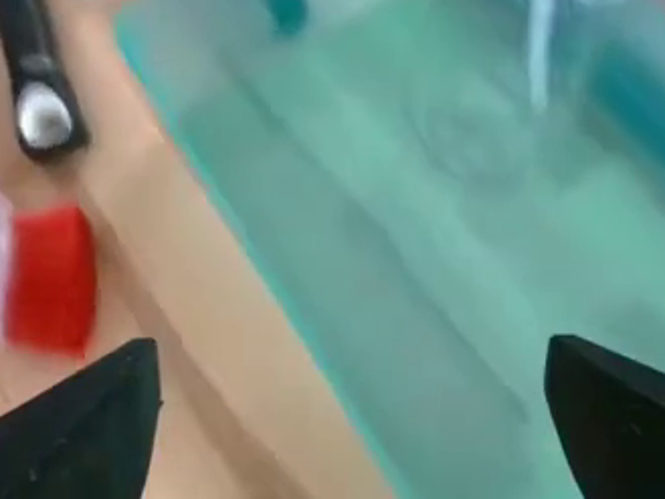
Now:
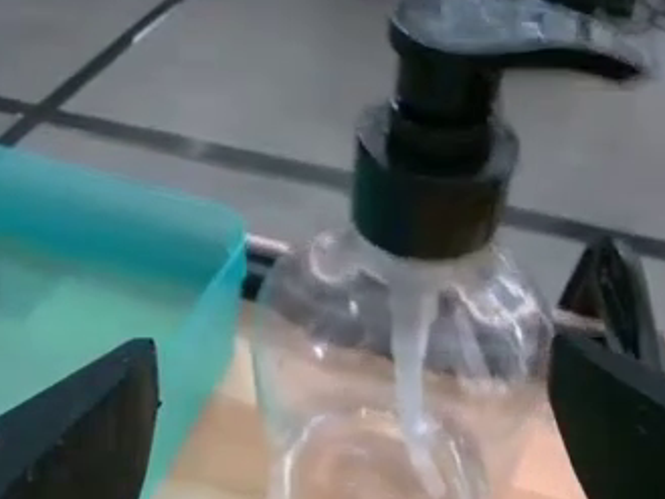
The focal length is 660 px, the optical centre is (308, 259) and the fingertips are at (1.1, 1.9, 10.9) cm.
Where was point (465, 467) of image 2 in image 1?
out of view
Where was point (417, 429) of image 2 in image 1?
out of view
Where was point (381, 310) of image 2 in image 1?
out of view
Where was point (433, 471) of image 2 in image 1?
out of view
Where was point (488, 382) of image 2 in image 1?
out of view
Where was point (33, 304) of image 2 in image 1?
[579, 177]
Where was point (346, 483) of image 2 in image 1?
out of view
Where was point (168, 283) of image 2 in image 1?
out of view
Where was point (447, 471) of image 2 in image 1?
out of view
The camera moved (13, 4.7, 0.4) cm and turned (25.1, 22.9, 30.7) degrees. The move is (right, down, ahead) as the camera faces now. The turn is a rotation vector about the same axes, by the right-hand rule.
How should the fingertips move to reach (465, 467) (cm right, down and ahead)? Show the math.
Match in image 1: out of view, so can't triangulate
Depth ≈ 16.3 cm
Right of the camera = (x - centre x) * depth / focal length = (465 - 308) * 16.3 / 660 = 3.9 cm
Down from the camera = (y - centre y) * depth / focal length = (467 - 259) * 16.3 / 660 = 5.1 cm
From the fingertips = (right, down, depth) - fingertips = (3.9, 5.1, 16.3) - (1.1, 1.9, 10.9) = (2.8, 3.2, 5.4) cm
Is that point where the fingertips would close? no
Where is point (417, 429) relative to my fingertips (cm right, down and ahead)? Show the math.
Match in image 1: out of view, so can't triangulate
Depth ≈ 15.5 cm
Right of the camera = (x - centre x) * depth / focal length = (417 - 308) * 15.5 / 660 = 2.6 cm
Down from the camera = (y - centre y) * depth / focal length = (429 - 259) * 15.5 / 660 = 4.0 cm
From the fingertips = (right, down, depth) - fingertips = (2.6, 4.0, 15.5) - (1.1, 1.9, 10.9) = (1.5, 2.1, 4.6) cm
Is that point where the fingertips would close? no
